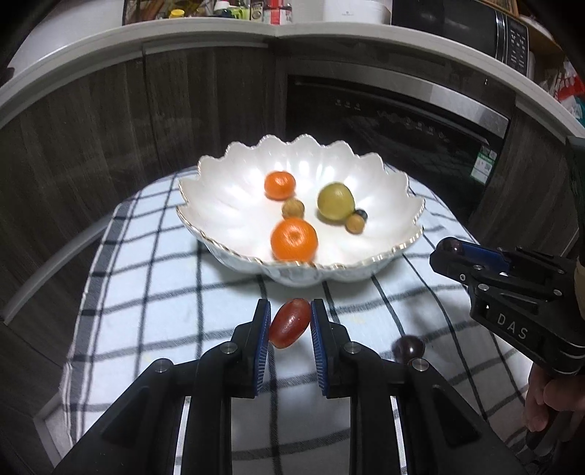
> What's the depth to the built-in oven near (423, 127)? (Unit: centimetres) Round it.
39 centimetres.
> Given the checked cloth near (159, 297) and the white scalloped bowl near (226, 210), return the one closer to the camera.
The checked cloth.
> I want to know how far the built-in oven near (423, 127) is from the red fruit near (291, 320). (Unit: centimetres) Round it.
52 centimetres.
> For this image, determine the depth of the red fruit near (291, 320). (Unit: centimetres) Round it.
11 centimetres.
